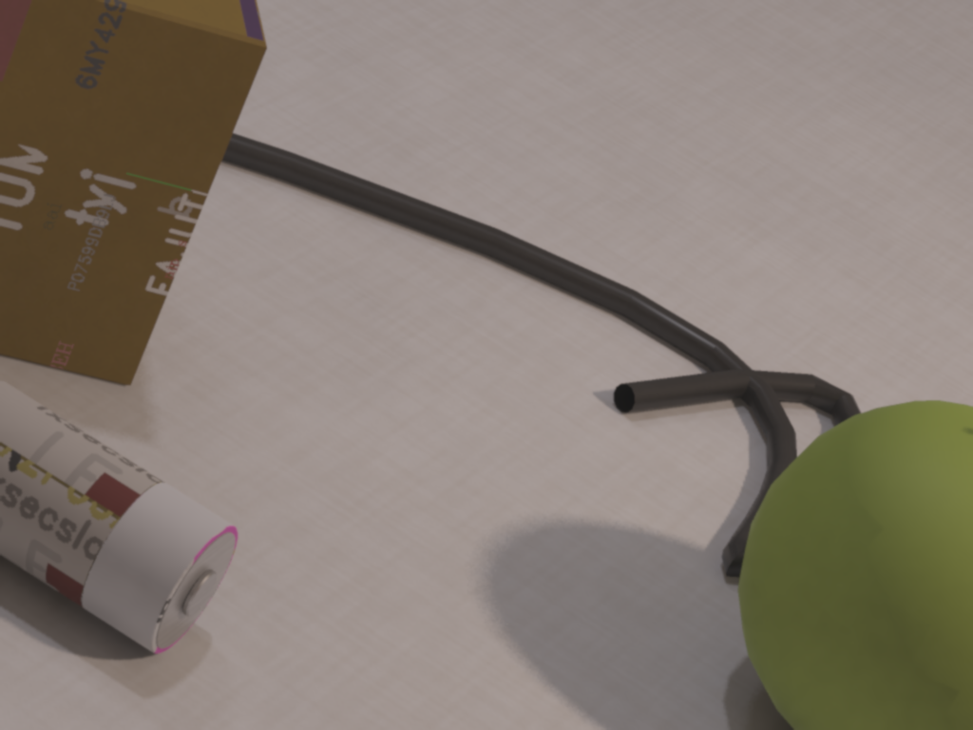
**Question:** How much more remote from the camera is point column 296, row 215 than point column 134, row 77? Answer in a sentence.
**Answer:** The difference in camera distance, point column 296, row 215 minus point column 134, row 77, is 4.8 in.

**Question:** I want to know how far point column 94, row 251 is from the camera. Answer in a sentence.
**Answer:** The distance between the lens and point column 94, row 251 is 27.3 in.

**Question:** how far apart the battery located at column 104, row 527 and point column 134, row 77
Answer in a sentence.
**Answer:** From the battery located at column 104, row 527 to point column 134, row 77 it is 3.6 in.

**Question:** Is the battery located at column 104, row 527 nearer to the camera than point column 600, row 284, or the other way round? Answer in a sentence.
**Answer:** Comparing point column 600, row 284 with the battery located at column 104, row 527, the nearer to the camera is the battery located at column 104, row 527.

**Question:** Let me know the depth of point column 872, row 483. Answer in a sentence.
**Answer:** The picture puts point column 872, row 483 at a depth of 26.3 in.

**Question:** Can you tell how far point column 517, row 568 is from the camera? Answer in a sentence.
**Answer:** The distance from the camera to point column 517, row 568 is 28.0 in.

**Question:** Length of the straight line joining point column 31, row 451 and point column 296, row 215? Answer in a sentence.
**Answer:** The distance separating point column 31, row 451 and point column 296, row 215 is roughly 6.8 in.

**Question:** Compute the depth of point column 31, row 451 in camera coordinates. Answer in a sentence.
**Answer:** Looking through the camera, point column 31, row 451 is about 25.0 in away.

